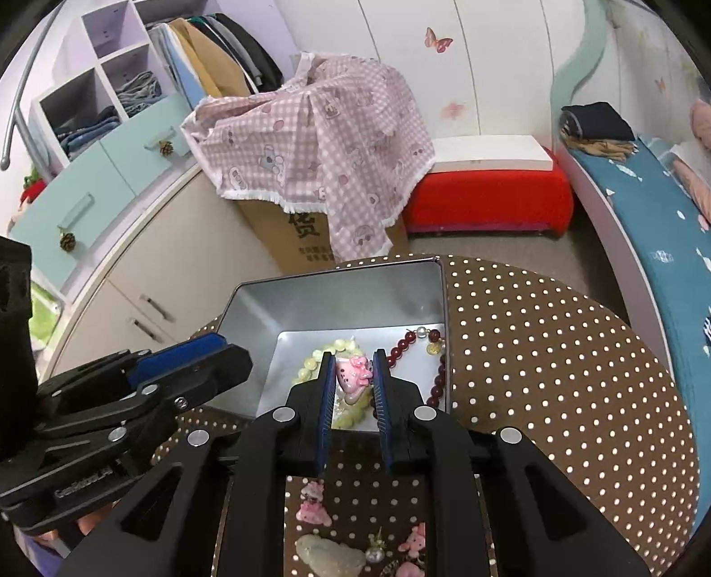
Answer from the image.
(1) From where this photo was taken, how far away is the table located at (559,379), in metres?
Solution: 0.14 m
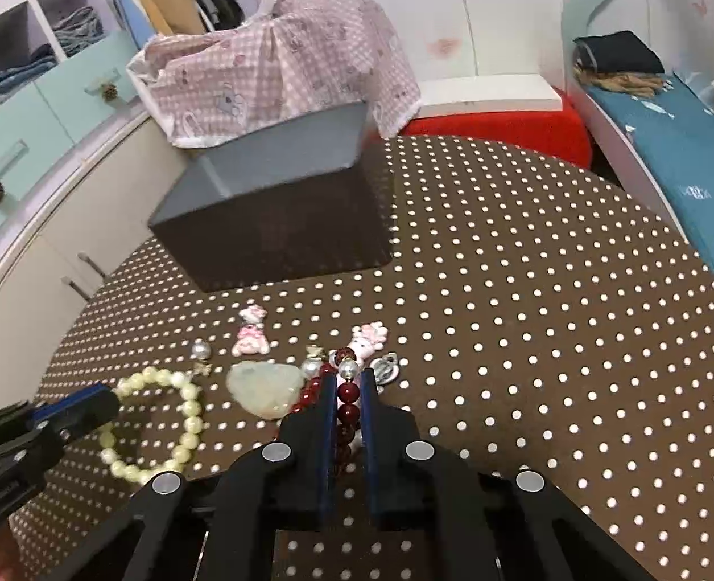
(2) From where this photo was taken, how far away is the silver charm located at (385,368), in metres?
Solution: 0.16 m
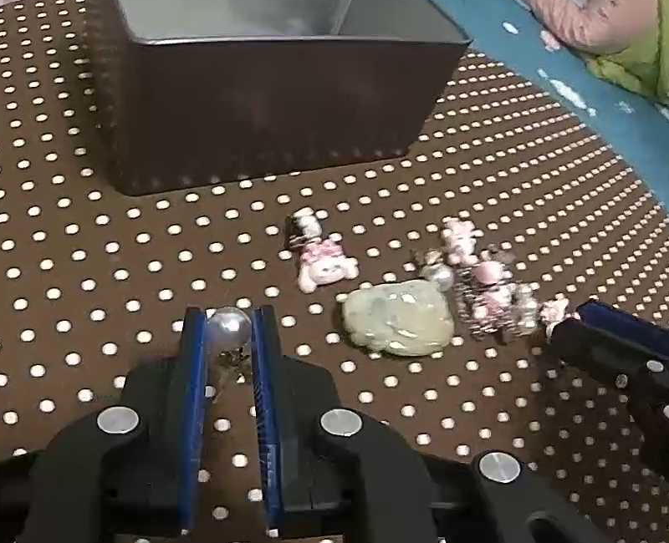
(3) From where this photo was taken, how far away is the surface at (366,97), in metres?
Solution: 0.19 m
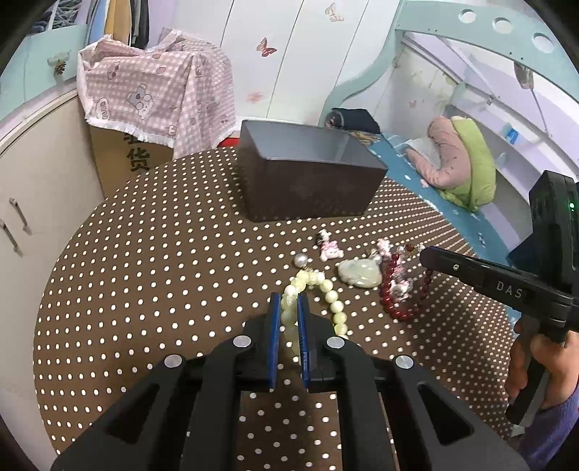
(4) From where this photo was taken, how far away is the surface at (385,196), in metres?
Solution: 0.32 m
